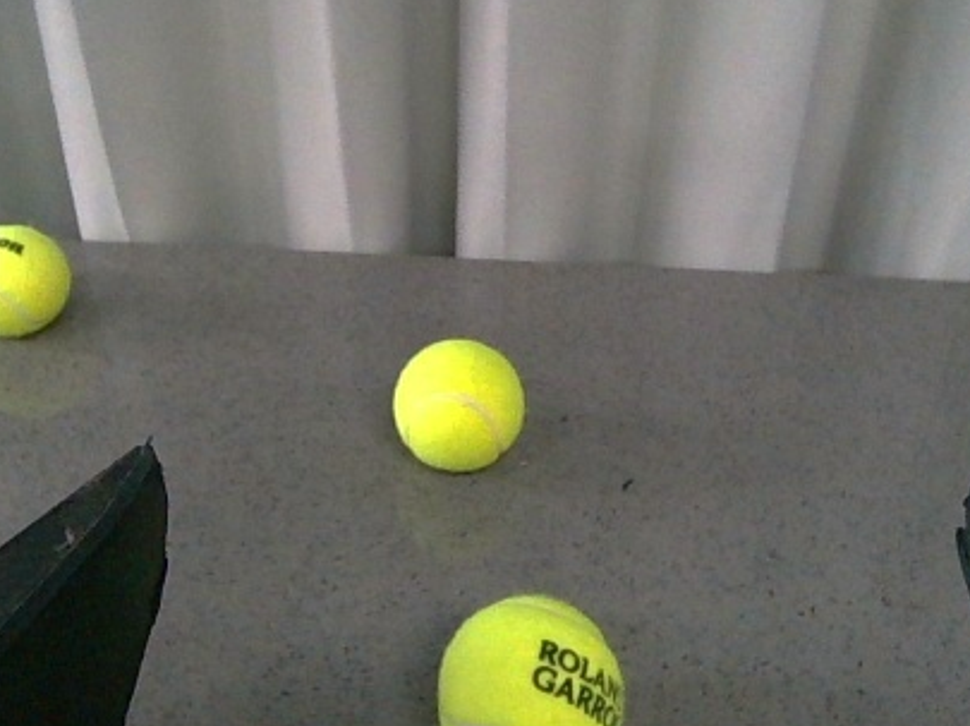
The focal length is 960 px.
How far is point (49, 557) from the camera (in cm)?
7.9
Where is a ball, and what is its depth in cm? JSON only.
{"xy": [530, 684], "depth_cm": 32.5}
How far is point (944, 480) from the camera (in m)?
0.50
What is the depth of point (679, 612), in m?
0.42
